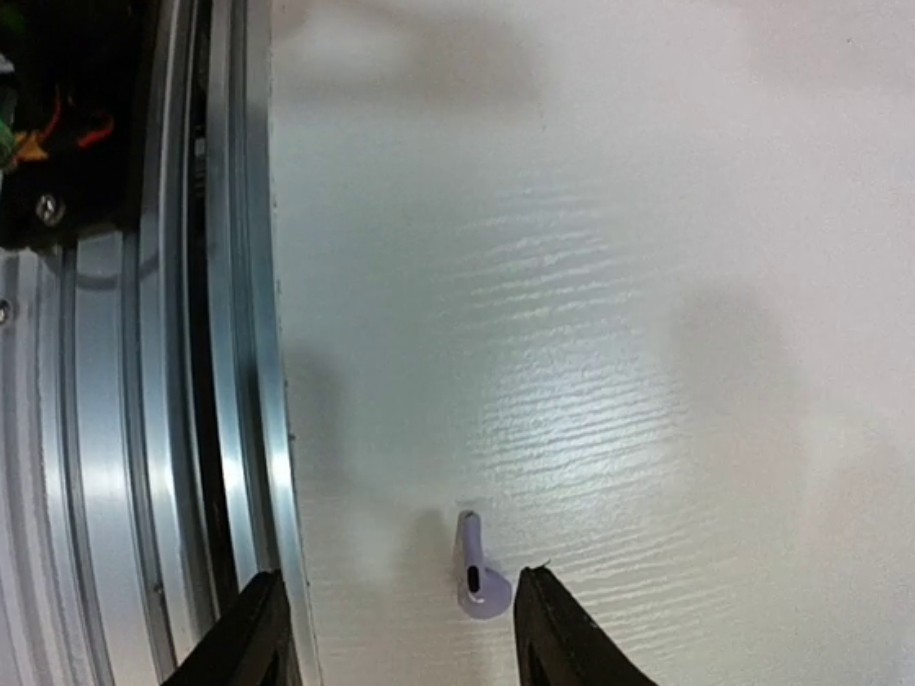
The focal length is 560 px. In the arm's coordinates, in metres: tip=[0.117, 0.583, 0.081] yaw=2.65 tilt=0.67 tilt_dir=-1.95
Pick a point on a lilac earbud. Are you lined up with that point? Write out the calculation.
Lilac earbud: pixel (479, 582)
Where the gripper would land if lowered straight down: (420, 535)
Offset right in the picture ≈ 0.017 m
Offset up in the picture ≈ -0.013 m
Picture right, in the arm's axes = (cos(yaw), sin(yaw)) = (cos(2.65), sin(2.65)) = (-0.882, 0.472)
Picture up, in the arm's axes = (-sin(yaw), cos(yaw)) = (-0.472, -0.882)
Move = offset right × picture right + offset up × picture up = 0.017 × (-0.882, 0.472) + (-0.013) × (-0.472, -0.882) = (-0.009, 0.019) m
New position = tip + move = (0.117, 0.583) + (-0.009, 0.019) = (0.108, 0.602) m
Length of the move = √((-0.009)² + 0.019²) = 0.021 m
Lined up (within 0.02 m)? 0.021 ≥ 0.02, so no
